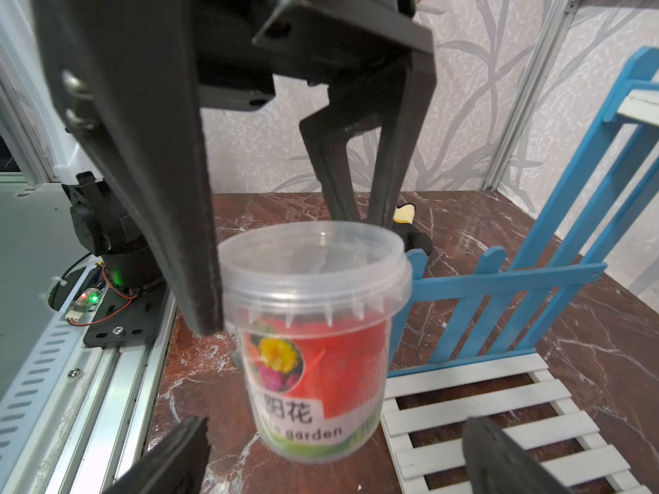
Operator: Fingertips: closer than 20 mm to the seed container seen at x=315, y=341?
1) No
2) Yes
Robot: 1
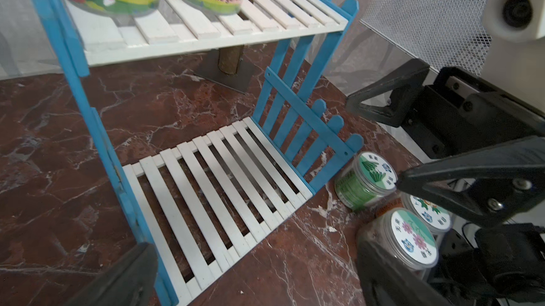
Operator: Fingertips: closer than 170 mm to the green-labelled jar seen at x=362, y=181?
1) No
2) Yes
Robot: 1
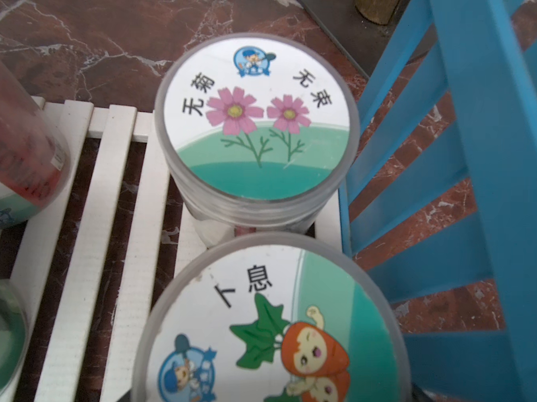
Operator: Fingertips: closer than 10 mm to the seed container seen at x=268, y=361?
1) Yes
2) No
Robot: 2
